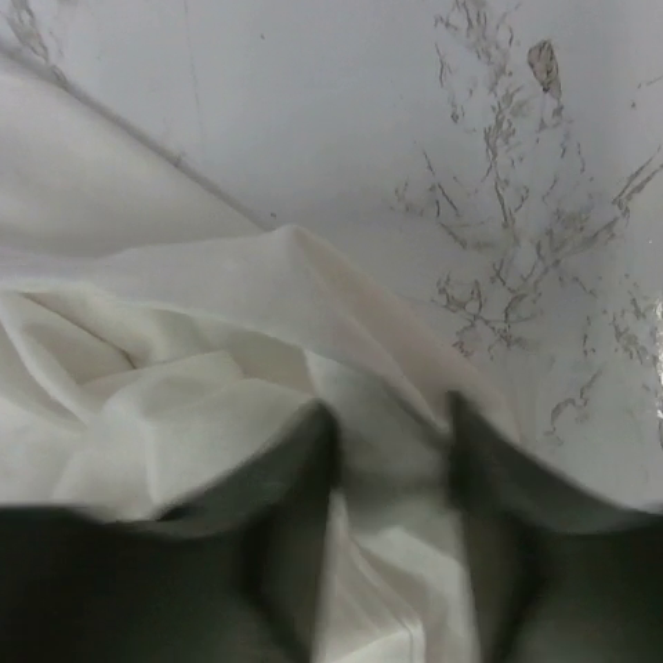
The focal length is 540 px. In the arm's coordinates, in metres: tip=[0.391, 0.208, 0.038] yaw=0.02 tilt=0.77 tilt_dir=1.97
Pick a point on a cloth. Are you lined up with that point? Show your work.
Cloth: at (147, 334)
Where the gripper would land if lowered straight down: (393, 408)
Error right in the image ≈ -0.087 m
Error up in the image ≈ 0.016 m
Image right, in the arm's axes = (cos(yaw), sin(yaw)) = (cos(0.02), sin(0.02)) = (1.000, 0.020)
Image up, in the arm's axes = (-sin(yaw), cos(yaw)) = (-0.020, 1.000)
Move = error right * image right + error up * image up = -0.087 * (1.000, 0.020) + 0.016 * (-0.020, 1.000) = (-0.087, 0.014) m
Goal = tip + move = (0.391, 0.208) + (-0.087, 0.014) = (0.304, 0.222) m
Distance to move = sqrt((-0.087)^2 + 0.014^2) = 0.088 m
Lined up (within 0.02 m)? 0.088 >= 0.02, so no
